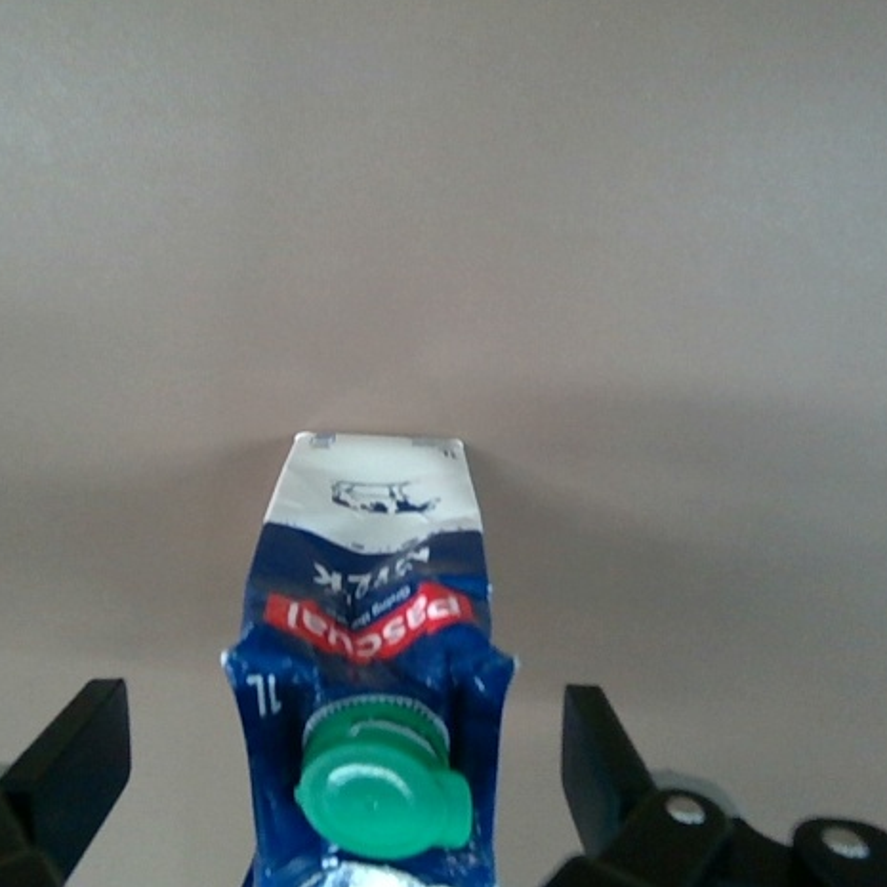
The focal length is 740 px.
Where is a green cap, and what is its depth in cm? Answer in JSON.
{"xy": [382, 794], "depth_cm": 14.5}
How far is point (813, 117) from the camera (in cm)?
30.1
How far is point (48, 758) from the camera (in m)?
0.119
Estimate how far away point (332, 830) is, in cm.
15.0
